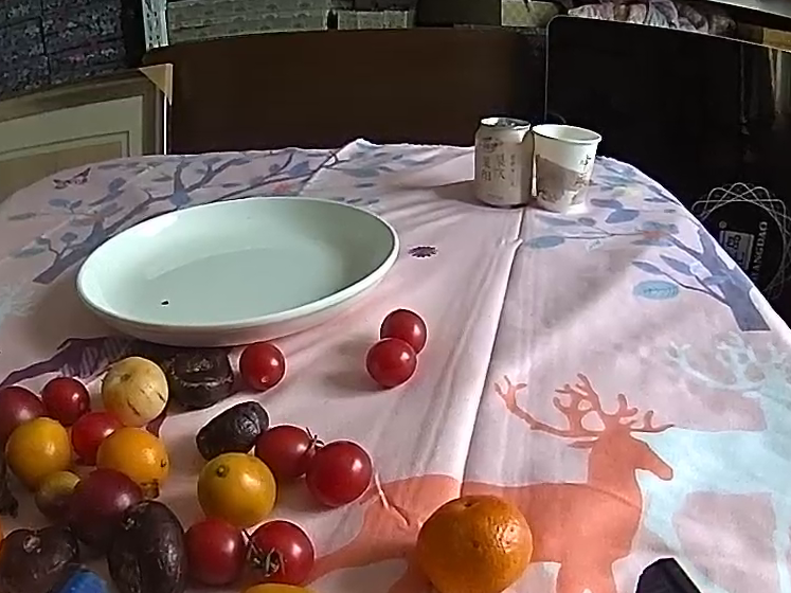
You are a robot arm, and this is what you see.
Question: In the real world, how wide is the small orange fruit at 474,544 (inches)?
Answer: 1.8

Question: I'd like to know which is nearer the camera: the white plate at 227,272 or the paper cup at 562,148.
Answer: white plate

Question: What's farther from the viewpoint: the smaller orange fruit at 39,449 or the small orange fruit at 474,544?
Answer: smaller orange fruit

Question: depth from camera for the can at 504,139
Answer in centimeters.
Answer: 64.2

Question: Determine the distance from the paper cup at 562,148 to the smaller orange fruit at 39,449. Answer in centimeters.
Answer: 55.4

